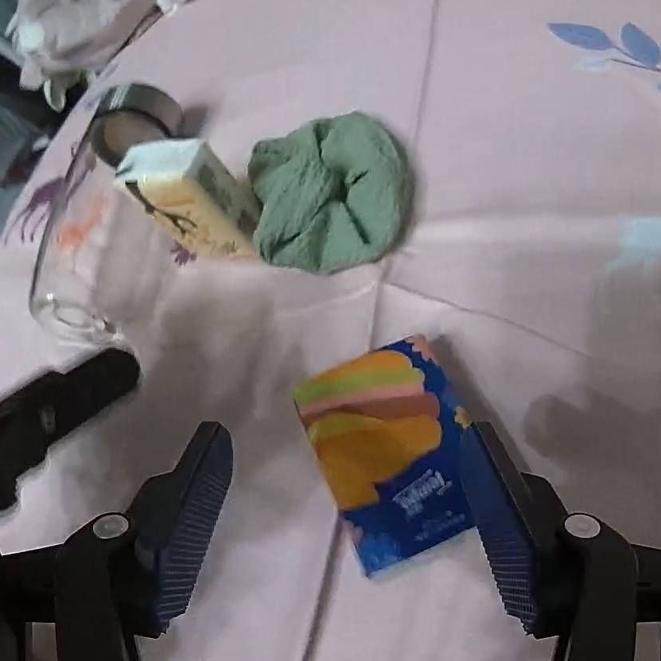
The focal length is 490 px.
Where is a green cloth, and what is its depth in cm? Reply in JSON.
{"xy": [331, 184], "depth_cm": 22.6}
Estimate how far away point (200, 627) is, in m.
0.17
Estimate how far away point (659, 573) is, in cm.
6.5
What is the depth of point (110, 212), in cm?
32.6
